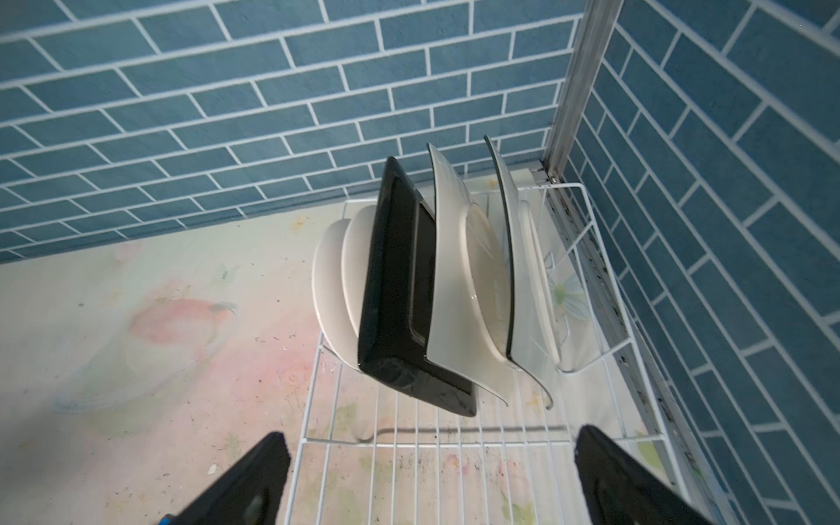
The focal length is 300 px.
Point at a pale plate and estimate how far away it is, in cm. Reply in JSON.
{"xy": [328, 292], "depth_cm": 31.1}
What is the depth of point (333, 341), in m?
0.310
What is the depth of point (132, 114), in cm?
43.3
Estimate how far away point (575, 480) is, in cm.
33.9
